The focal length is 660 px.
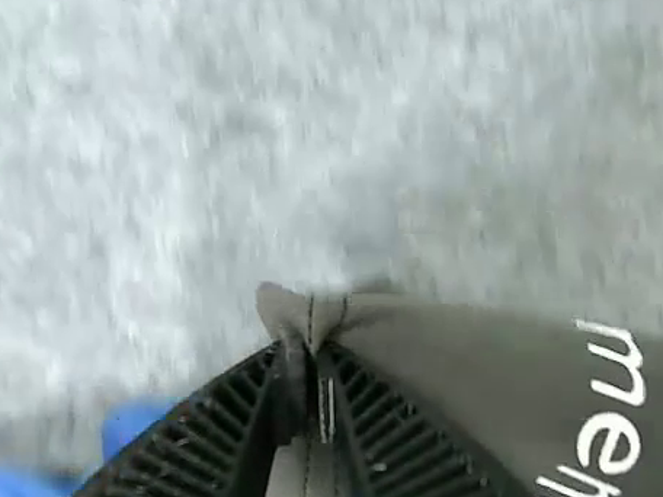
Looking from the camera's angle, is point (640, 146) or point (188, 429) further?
point (640, 146)

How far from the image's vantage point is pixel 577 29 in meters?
0.159

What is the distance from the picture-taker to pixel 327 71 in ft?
0.543

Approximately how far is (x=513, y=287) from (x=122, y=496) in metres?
0.108

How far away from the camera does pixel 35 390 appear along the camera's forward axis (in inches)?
6.97

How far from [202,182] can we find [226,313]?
34 mm

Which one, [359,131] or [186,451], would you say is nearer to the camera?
[186,451]

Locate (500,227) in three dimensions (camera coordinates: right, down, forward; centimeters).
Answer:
(4.2, -0.5, 16.4)

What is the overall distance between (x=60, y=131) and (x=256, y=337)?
0.074 m

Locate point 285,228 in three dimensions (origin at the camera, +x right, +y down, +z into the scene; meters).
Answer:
(-0.012, -0.005, 0.168)

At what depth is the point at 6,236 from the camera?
0.176 m

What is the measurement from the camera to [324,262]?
168 mm

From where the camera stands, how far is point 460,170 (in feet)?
0.538

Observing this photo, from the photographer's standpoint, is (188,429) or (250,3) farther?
(250,3)

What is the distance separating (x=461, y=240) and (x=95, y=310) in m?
0.097

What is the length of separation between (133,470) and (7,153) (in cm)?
11.4

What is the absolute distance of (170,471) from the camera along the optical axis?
91mm

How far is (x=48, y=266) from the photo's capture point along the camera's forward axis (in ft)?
0.574

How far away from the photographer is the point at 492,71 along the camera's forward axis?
16.2cm

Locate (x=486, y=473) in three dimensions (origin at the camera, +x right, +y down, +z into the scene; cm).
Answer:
(2.1, 3.1, 9.2)
